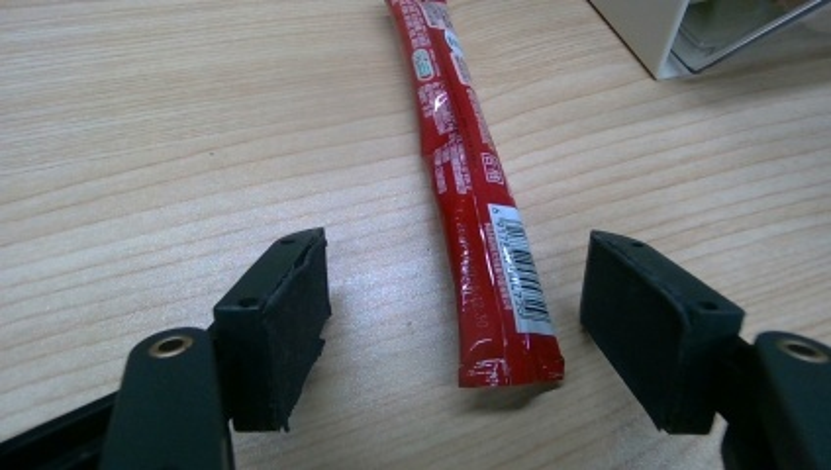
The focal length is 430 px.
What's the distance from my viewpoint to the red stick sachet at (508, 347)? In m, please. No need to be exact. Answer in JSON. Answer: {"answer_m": 0.09}
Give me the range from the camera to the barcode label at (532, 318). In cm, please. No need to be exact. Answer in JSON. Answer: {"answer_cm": 10}
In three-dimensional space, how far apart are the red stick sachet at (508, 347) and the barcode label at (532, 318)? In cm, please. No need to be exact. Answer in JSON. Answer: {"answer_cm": 1}
